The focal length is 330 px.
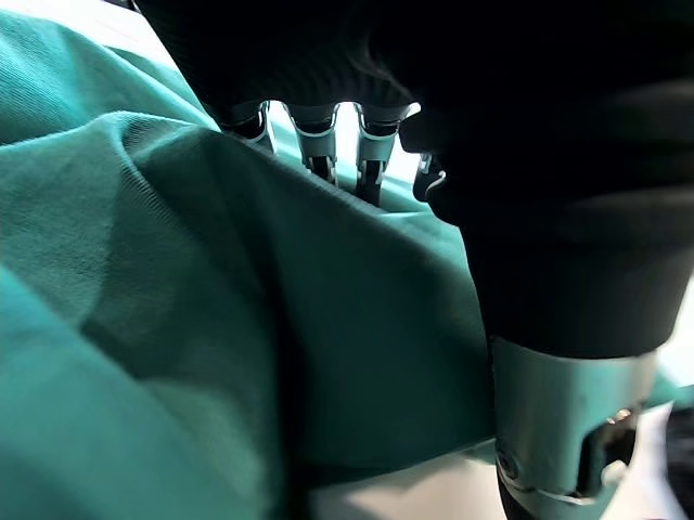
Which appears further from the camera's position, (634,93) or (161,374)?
(161,374)

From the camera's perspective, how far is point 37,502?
7.1 centimetres

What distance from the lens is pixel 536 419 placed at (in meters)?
0.072

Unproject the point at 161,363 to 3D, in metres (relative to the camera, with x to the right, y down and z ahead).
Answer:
(-0.054, 0.026, 0.091)

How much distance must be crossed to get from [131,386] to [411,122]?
94 mm

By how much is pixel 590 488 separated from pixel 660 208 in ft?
0.204

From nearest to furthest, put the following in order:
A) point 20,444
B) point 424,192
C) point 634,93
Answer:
point 634,93, point 20,444, point 424,192

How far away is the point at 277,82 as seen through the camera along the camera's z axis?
0.080m

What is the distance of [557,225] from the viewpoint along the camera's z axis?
0.177 feet

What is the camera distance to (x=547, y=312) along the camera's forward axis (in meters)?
0.064

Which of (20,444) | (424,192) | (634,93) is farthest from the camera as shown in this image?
(424,192)

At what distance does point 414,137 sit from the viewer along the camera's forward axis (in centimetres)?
6.7

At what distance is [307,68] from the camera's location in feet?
0.245

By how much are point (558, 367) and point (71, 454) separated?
109mm

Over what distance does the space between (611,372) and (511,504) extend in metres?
0.050

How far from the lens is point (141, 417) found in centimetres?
8.4

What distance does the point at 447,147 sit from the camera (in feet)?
0.201

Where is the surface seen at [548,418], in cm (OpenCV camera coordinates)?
(4.1, 3.2, 7.1)

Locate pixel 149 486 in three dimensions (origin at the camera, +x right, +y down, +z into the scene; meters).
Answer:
(-0.052, 0.054, 0.082)

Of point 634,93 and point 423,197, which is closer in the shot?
point 634,93

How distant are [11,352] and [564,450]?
129mm

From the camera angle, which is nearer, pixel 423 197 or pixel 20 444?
pixel 20 444
